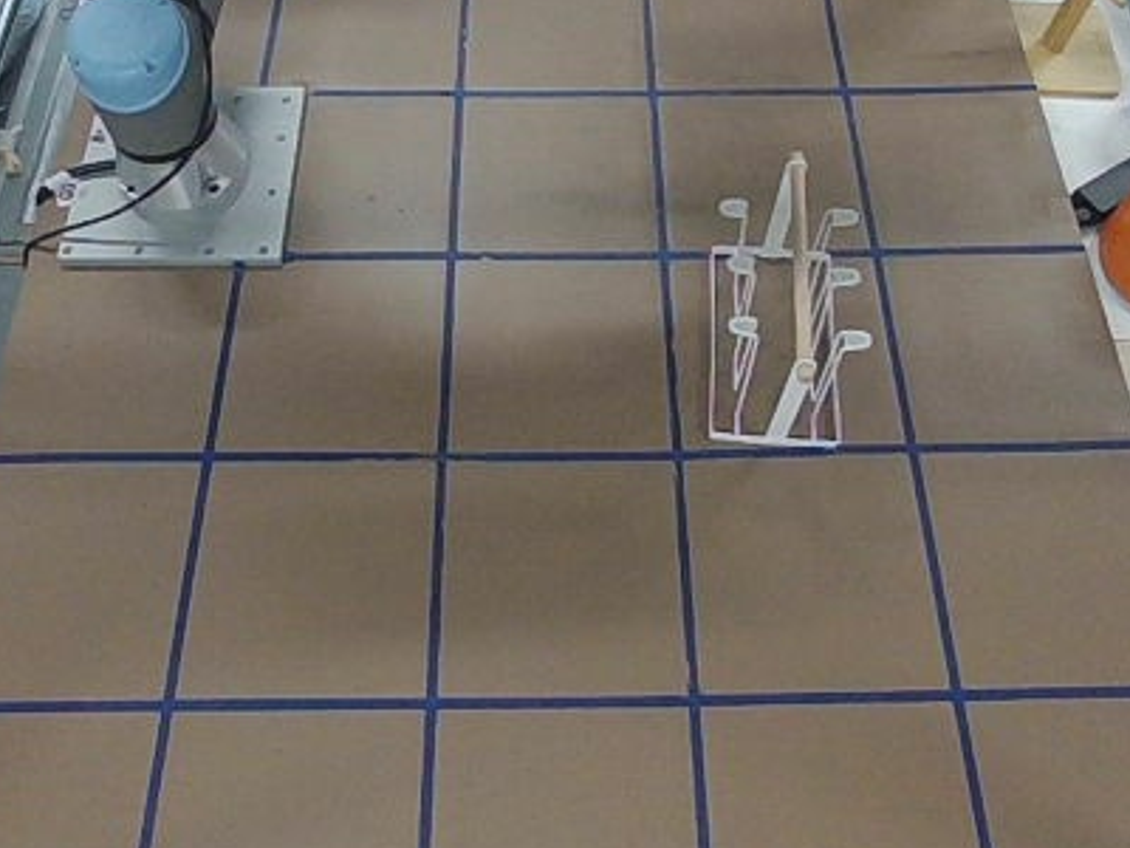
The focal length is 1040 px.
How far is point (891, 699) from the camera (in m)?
0.941
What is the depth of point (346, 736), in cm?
93.1
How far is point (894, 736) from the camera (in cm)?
92.8
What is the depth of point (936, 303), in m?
1.146
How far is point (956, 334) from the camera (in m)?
1.123
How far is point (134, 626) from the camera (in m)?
0.979
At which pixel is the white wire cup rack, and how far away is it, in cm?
(772, 337), 111.9 cm
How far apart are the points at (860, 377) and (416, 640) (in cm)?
52.6
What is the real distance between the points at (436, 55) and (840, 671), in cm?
85.8
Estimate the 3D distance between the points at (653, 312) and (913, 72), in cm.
48.3
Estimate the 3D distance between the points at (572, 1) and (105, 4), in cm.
58.8
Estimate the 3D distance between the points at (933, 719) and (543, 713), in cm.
34.9
